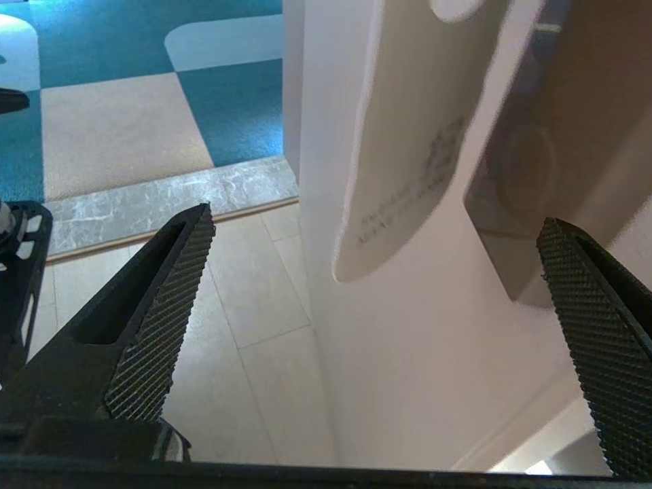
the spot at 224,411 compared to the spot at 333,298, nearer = the spot at 333,298
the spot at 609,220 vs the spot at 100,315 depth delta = 6.3 centimeters
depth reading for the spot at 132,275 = 9.6 centimeters
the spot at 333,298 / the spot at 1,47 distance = 216.6 centimeters
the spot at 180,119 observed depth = 171.5 centimeters
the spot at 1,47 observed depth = 200.9 centimeters
